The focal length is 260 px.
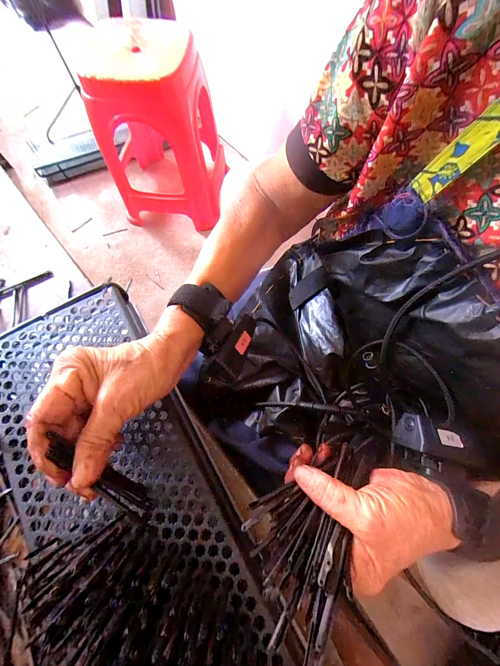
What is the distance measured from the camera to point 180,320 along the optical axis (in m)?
0.209

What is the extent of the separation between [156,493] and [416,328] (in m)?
0.268

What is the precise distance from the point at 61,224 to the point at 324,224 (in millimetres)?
1230

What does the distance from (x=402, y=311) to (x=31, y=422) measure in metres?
0.282

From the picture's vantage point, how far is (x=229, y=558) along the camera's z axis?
20.3 centimetres

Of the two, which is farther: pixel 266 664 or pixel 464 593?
pixel 464 593

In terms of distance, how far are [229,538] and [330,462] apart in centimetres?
10.0

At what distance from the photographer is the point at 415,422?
0.219m

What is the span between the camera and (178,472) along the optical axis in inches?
8.69

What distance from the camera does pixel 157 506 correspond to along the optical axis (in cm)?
21.3

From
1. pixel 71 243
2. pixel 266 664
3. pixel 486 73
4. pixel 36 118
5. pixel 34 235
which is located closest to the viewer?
pixel 486 73

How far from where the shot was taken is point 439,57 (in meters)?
0.137

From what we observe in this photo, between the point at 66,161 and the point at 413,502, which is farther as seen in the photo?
the point at 66,161

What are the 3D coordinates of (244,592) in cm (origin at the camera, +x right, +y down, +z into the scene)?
(-0.4, 19.4, 19.5)

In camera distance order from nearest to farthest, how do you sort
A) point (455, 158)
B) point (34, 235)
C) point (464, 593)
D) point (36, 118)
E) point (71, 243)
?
1. point (455, 158)
2. point (464, 593)
3. point (34, 235)
4. point (71, 243)
5. point (36, 118)

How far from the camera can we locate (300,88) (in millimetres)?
666

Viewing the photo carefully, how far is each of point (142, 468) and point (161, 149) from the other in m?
1.459

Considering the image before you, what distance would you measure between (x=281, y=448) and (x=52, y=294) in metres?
0.395

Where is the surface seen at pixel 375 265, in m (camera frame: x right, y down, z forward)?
(0.109, -0.059, 0.228)

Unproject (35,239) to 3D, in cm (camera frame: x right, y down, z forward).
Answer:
(-34.1, -14.9, 41.5)

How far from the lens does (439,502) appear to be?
0.181 metres

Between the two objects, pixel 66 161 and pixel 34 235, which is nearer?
pixel 34 235

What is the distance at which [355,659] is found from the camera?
251mm
